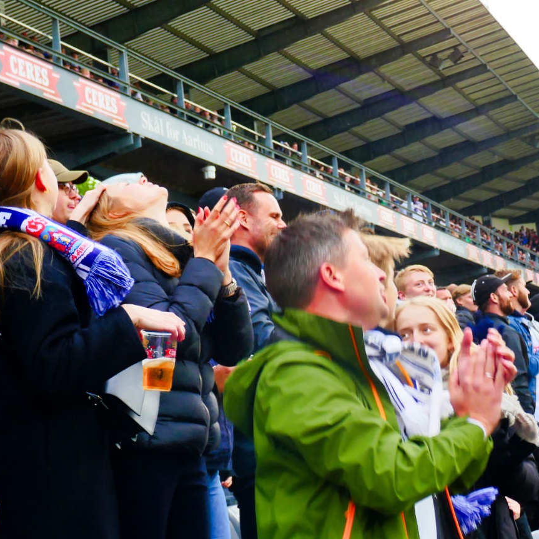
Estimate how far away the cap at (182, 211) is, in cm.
535.0
